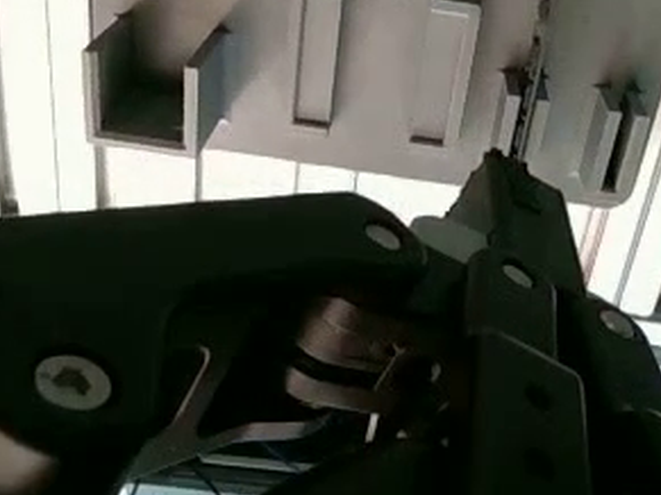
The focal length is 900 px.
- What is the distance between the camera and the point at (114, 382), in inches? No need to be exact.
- 3 in
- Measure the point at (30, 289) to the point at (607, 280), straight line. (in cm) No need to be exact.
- 32 cm
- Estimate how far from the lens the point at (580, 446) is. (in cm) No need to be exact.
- 9 cm
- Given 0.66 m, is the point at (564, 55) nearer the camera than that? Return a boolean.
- true
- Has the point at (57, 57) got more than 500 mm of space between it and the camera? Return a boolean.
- false
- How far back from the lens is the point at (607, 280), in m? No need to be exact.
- 0.37 m
